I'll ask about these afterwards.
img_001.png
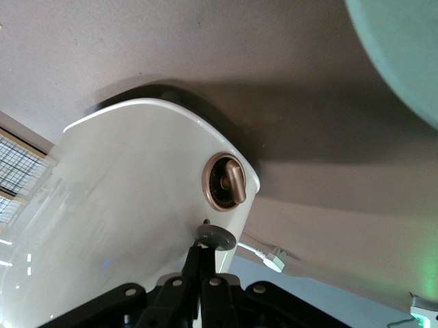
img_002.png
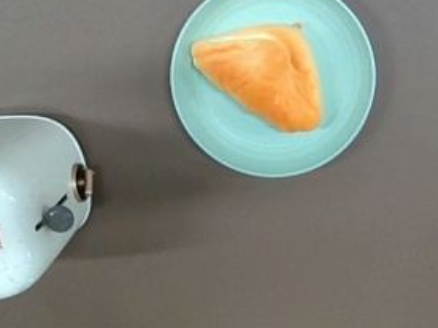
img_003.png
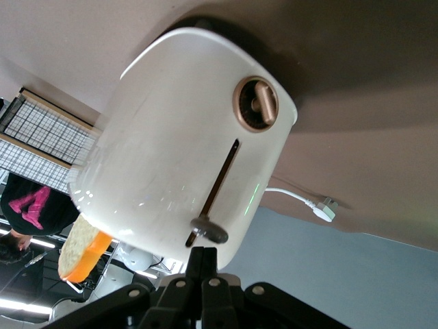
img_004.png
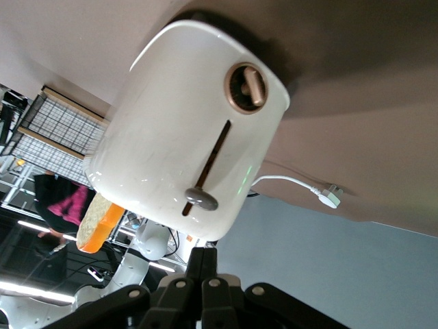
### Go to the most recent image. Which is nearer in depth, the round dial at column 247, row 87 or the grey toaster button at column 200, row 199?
the grey toaster button

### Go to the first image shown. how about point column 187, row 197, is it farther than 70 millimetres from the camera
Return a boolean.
true

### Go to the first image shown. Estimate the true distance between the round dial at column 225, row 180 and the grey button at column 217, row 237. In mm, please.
47 millimetres

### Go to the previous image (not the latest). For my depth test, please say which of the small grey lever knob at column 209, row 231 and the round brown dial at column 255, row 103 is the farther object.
the round brown dial

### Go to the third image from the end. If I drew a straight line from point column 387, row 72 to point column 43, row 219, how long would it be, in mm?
354 millimetres

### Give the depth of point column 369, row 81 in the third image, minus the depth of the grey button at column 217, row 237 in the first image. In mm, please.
37 millimetres

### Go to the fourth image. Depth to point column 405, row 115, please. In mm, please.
219 millimetres

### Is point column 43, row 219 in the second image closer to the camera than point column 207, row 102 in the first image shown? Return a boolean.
false

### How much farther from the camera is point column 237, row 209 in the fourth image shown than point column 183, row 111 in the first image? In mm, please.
51 millimetres

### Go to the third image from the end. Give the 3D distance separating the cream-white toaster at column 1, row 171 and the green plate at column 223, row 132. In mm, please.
216 millimetres

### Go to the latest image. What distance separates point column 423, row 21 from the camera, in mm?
142 millimetres

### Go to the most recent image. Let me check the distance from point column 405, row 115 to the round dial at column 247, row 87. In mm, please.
137 millimetres

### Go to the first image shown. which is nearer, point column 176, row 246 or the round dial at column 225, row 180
point column 176, row 246

